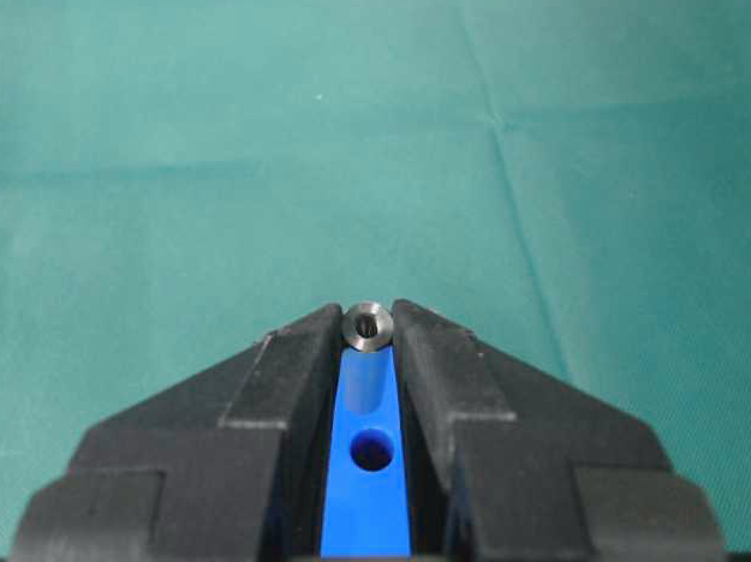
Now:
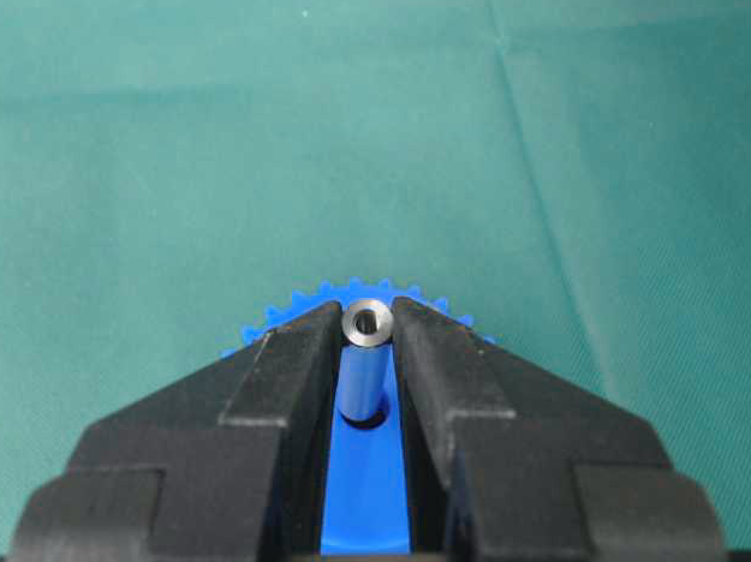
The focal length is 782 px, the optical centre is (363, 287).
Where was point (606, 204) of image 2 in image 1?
[590, 268]
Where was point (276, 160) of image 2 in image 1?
[293, 228]
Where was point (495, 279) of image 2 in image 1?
[490, 336]
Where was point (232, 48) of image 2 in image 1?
[254, 127]
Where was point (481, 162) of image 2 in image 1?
[477, 230]
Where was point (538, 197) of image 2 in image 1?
[529, 262]
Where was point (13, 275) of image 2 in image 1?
[57, 331]
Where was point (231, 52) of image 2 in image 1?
[253, 130]
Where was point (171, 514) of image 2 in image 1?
on the gripper
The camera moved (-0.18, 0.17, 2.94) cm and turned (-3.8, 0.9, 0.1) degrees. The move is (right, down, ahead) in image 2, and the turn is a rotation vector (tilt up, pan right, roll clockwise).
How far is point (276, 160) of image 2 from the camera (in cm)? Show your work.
Match in image 1: (293, 228)
Lens distortion: small
With the camera's turn undone = (293, 228) rotated by (3.8, -0.9, -0.1) degrees = (280, 176)
Parallax in y = 176 - 160 = 16 px
Pixels from centre = 176 - 287 = -111 px
Depth = (focal length * move down - pixels from centre * move ahead) / parallax = (782 * 0.17 - (-111) * 2.94) / 16 = (132.94 - (-326.34)) / 16 = 459.28 / 16 = 28.7 cm
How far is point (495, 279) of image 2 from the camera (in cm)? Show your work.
Match in image 1: (490, 336)
Lens distortion: small
With the camera's turn undone = (490, 336) rotated by (3.8, -0.9, -0.1) degrees = (477, 284)
Parallax in x = 477 - 495 = -18 px
Pixels from centre = 477 - 363 = 114 px
Depth = (focal length * move right - pixels from centre * move ahead) / parallax = (782 * (-0.18) - 114 * 2.94) / (-18) = (-140.76 - 335.16) / (-18) = -475.92 / (-18) = 26.4 cm
